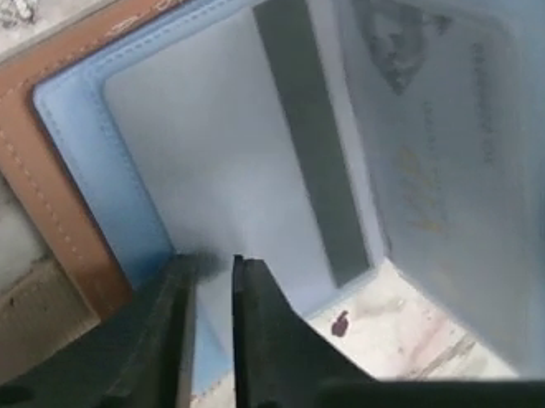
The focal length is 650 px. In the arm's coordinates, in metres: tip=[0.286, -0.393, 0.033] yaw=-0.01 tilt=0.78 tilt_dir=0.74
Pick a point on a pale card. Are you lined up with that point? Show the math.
Pale card: at (205, 151)
Going straight down, the gripper lands at: (202, 265)
Error right in the picture ≈ 0.001 m
Error up in the picture ≈ 0.028 m
Picture right, in the arm's axes = (cos(yaw), sin(yaw)) = (cos(-0.01), sin(-0.01)) = (1.000, -0.010)
Picture up, in the arm's axes = (-sin(yaw), cos(yaw)) = (0.010, 1.000)
Move = error right × picture right + error up × picture up = 0.001 × (1.000, -0.010) + 0.028 × (0.010, 1.000) = (0.001, 0.028) m
Goal = tip + move = (0.286, -0.393) + (0.001, 0.028) = (0.287, -0.365) m
Length of the move = √(0.001² + 0.028²) = 0.028 m
Lined up (within 0.02 m)? 0.028 ≥ 0.02, so no
